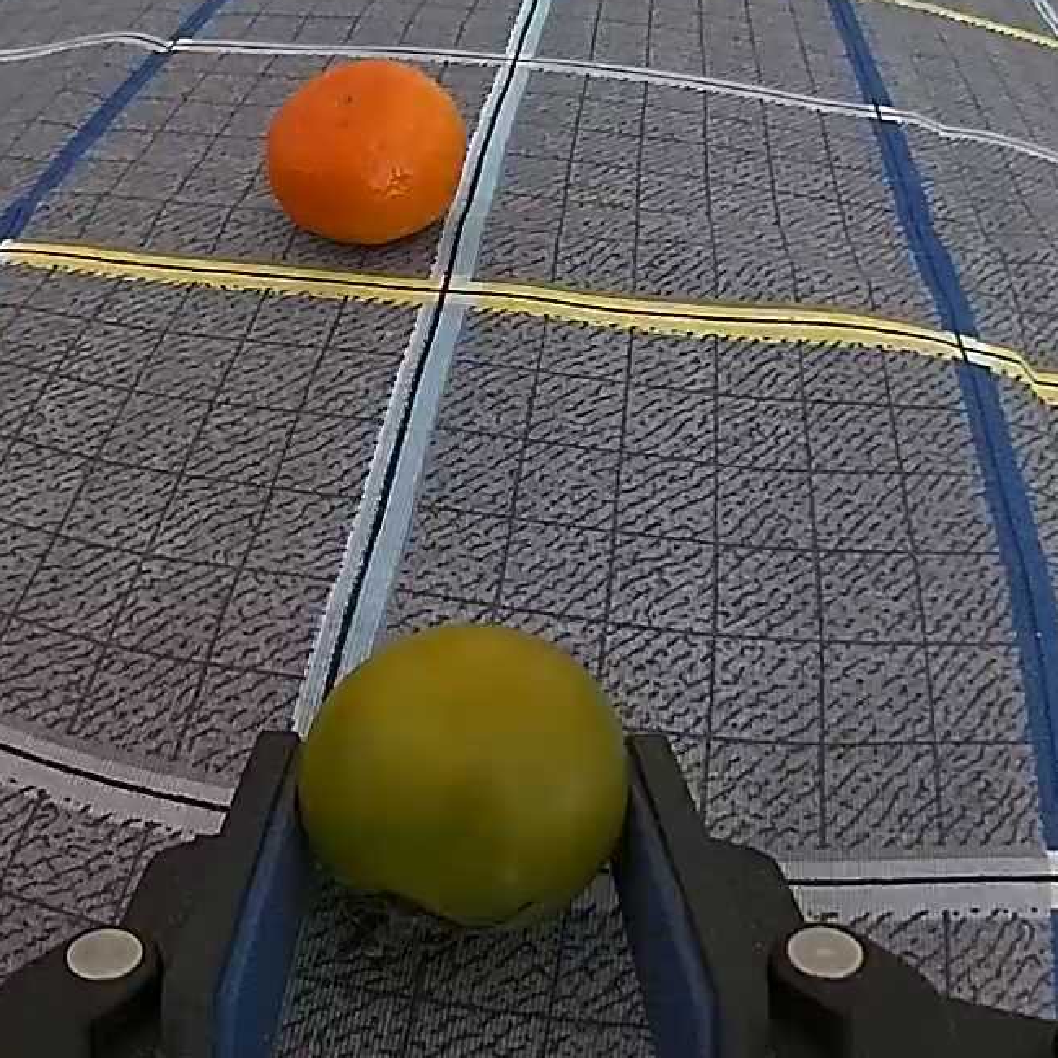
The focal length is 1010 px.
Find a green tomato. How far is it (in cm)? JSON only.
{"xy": [461, 773], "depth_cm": 9.8}
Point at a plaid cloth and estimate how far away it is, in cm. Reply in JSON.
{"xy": [793, 544], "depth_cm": 15.3}
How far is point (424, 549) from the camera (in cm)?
15.3
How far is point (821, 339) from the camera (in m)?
0.185
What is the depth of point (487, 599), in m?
0.148
